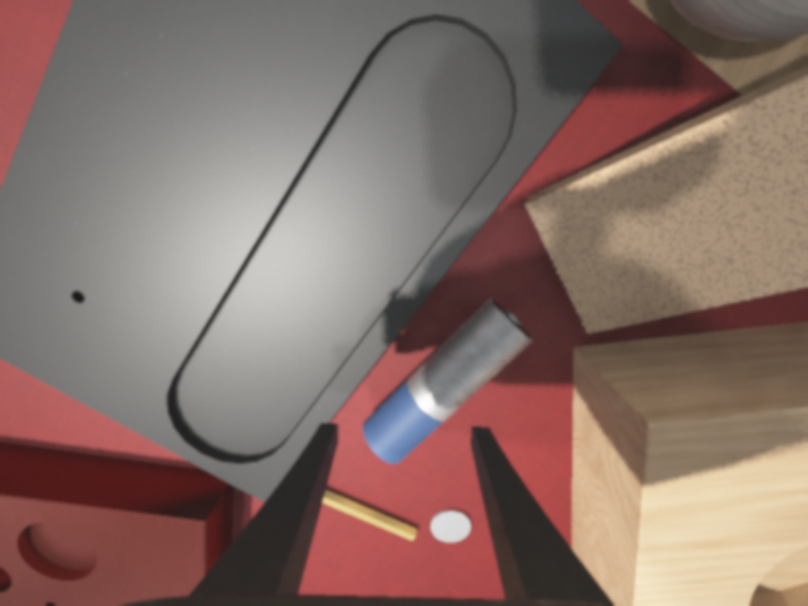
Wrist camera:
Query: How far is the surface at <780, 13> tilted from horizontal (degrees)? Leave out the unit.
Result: 77
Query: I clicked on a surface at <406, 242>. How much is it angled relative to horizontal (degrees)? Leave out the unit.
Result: 0
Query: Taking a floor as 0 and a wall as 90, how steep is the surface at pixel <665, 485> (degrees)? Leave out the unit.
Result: 0
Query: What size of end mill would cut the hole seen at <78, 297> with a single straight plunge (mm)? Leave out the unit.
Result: 5
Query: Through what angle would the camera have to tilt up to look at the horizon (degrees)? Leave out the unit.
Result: 72
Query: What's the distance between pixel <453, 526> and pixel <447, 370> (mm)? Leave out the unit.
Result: 90
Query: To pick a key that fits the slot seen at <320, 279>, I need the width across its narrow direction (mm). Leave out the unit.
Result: 49
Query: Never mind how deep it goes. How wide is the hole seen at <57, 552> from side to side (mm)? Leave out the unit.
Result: 31
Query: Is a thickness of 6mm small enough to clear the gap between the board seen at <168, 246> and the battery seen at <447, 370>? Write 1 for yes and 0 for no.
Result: 1
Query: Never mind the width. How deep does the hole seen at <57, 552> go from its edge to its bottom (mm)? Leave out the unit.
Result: 5
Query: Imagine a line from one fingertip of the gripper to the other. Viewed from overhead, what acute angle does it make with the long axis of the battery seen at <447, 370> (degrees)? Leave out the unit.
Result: 49
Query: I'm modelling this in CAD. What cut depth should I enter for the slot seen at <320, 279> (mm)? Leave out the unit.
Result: 5
